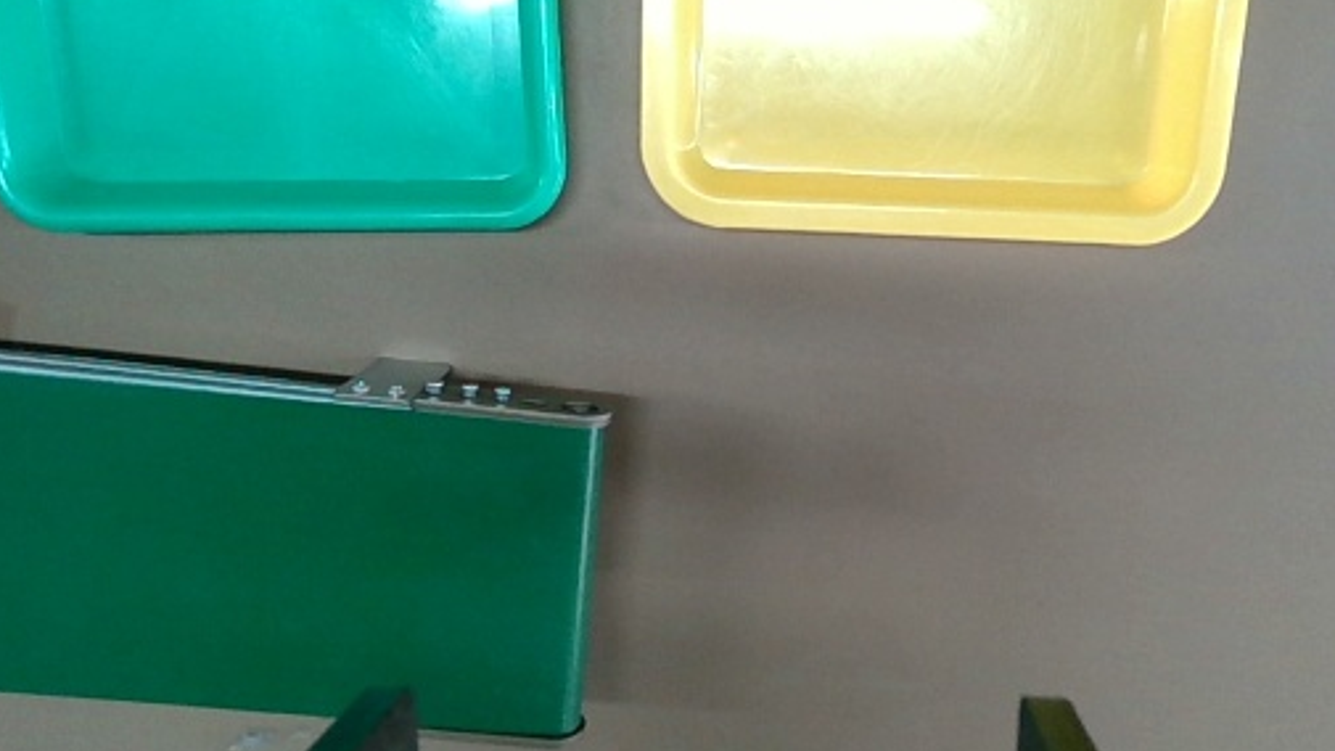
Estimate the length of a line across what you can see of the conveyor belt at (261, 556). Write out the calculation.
Physical size ≈ 15.4 cm
Edge pixels: (250, 709), (276, 371)
Apparent size = sqrt((276 - 250)^2 + (709 - 371)^2) = 339 px
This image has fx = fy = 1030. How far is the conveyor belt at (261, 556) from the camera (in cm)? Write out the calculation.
Distance from the camera = focal length * physical size / apparent size = 1030 * 15.4 / 339 = 46.8 cm
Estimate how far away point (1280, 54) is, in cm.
47.9
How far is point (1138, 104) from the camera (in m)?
0.48
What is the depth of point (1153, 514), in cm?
52.9
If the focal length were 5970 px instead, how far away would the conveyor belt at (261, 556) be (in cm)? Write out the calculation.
Distance from the camera = focal length * physical size / apparent size = 5970 * 15.4 / 339 = 271.2 cm
